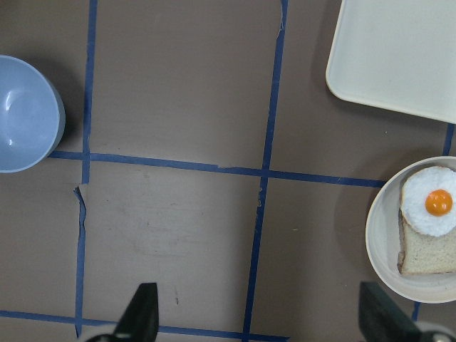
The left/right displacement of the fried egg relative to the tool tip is 24.2cm right.
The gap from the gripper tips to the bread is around 38.2cm.
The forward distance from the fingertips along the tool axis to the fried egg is 26.2cm.
